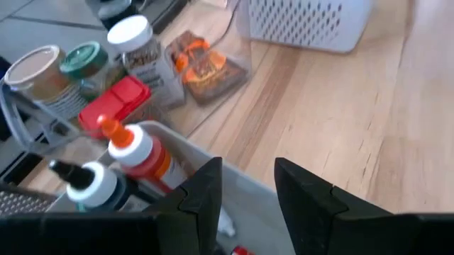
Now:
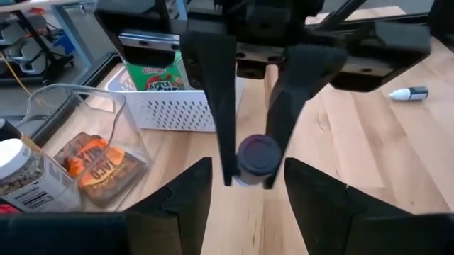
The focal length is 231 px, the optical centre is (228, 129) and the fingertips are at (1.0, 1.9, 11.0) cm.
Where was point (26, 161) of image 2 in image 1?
[148, 41]
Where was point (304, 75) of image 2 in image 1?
out of view
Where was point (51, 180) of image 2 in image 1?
[165, 65]
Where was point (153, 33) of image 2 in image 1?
out of view
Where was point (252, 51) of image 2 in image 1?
out of view
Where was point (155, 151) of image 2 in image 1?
[258, 62]
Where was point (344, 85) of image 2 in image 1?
out of view
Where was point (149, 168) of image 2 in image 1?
[250, 78]
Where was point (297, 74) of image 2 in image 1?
out of view
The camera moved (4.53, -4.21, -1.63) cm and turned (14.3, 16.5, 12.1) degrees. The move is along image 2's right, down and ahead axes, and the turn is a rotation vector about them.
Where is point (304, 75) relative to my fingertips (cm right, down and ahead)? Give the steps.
Match in image 1: out of view, so can't triangulate
Depth ~ 12.4 cm
Right of the camera = (x - centre x) * depth / focal length = (304 - 228) * 12.4 / 231 = 4.1 cm
Down from the camera = (y - centre y) * depth / focal length = (75 - 129) * 12.4 / 231 = -2.9 cm
Offset = (right, down, depth) - fingertips = (4.1, -2.9, 12.4) - (1.0, 1.9, 11.0) = (3.1, -4.8, 1.4) cm
Would the fingertips close on that exact spot? no
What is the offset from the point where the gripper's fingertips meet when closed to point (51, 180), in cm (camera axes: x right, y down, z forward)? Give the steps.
Match in image 1: (165, 65)
Lens distortion: small
Corrected for the turn = (165, 65) rotated by (-14.3, -16.5, -12.1) degrees = (81, 143)
Shift in y = 143 - 180 = -37 px
Pixels from centre = 143 - 129 = 14 px
Depth = (focal length * move down - pixels from centre * move ahead) / shift = (231 * (-4.21) - 14 * (-1.63)) / (-37) = (-972.51 - (-22.82)) / (-37) = -949.69 / (-37) = 25.7 cm
Right of the camera ~ -20.1 cm
Down from the camera ~ 5.8 cm
Offset = (right, down, depth) - fingertips = (-20.1, 5.8, 25.7) - (1.0, 1.9, 11.0) = (-21.1, 3.9, 14.7) cm
Would the fingertips close on that exact spot? no
